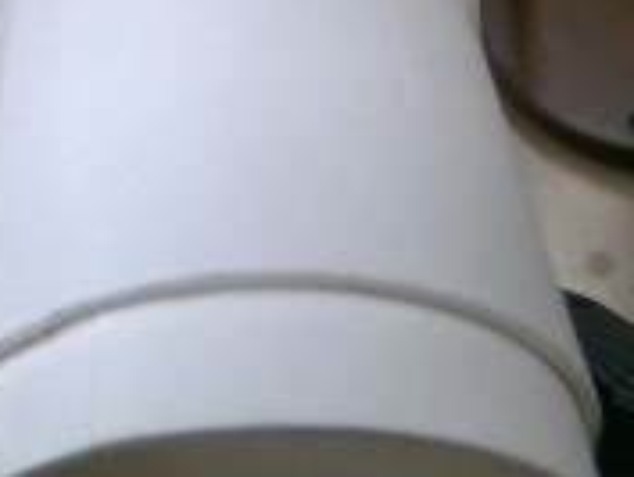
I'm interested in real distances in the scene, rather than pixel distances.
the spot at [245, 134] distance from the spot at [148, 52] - 1.2 centimetres
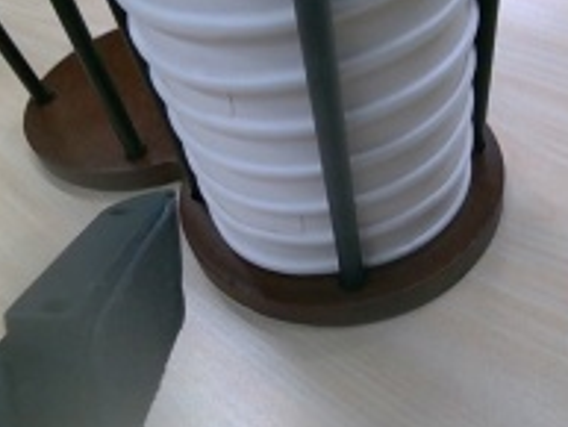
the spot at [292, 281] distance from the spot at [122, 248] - 10.7 centimetres
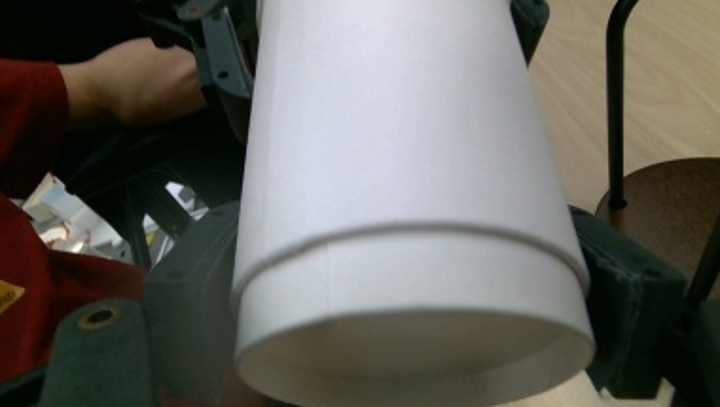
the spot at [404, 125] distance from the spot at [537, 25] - 9.5 centimetres
